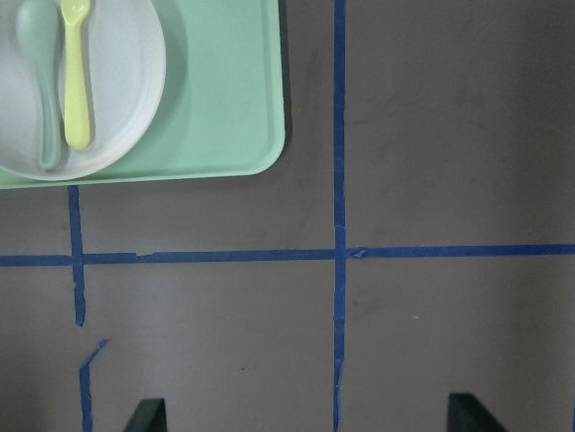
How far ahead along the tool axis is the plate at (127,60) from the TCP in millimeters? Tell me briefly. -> About 264 millimetres, forward only.
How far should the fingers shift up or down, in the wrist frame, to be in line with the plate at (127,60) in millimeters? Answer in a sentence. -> Shift 189 millimetres up to line up.
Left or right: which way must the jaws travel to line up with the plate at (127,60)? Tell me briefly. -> Left!
